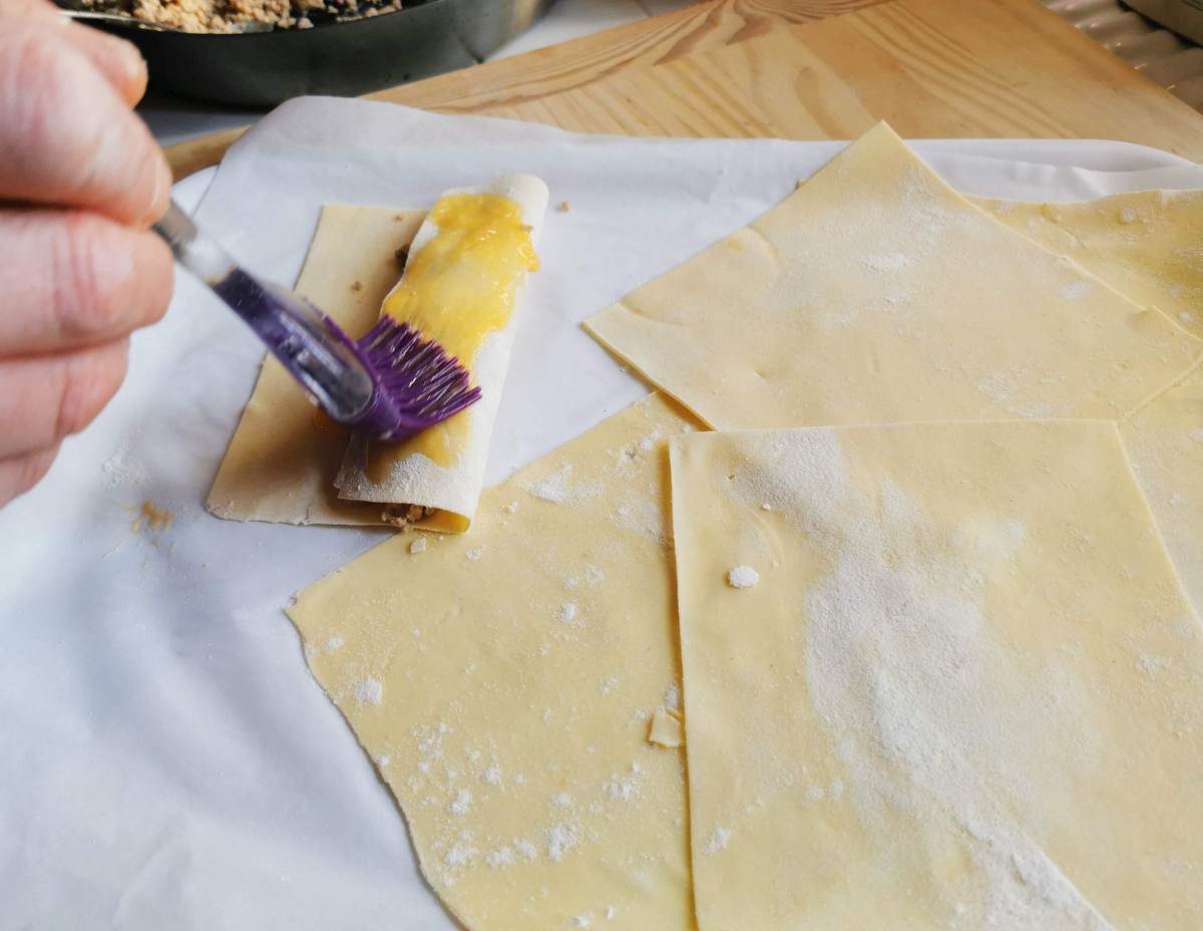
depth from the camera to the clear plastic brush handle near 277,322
32.0 cm
